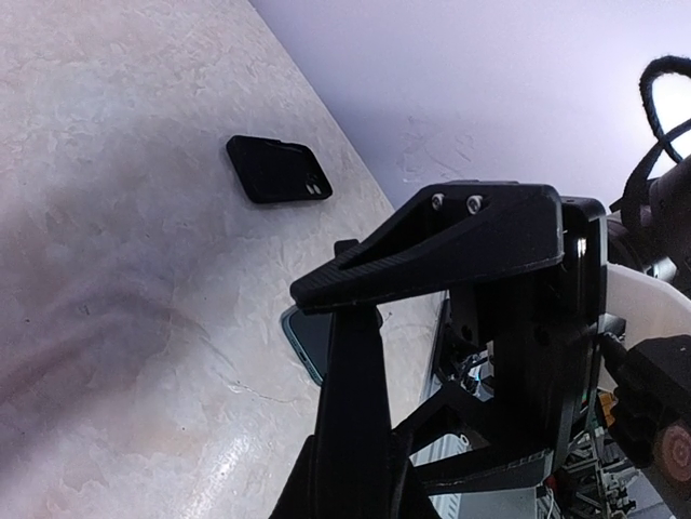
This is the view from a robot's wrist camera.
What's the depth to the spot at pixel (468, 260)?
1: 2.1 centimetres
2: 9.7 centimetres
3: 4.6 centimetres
2
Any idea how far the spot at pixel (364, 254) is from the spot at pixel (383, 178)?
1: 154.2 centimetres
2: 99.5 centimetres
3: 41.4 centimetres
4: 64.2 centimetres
4
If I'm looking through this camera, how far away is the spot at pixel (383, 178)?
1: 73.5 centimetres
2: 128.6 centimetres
1
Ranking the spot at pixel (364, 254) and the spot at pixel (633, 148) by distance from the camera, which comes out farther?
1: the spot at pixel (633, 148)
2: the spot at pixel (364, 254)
1
